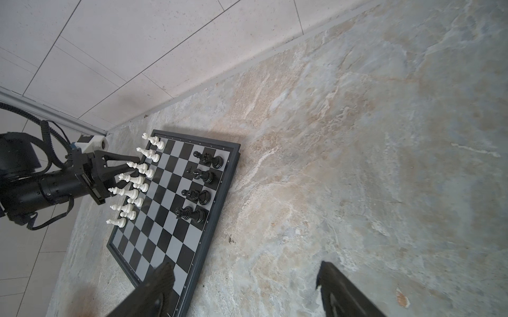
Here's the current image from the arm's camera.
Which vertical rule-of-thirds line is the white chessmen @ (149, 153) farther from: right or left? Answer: Right.
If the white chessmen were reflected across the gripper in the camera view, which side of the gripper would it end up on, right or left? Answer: Right.
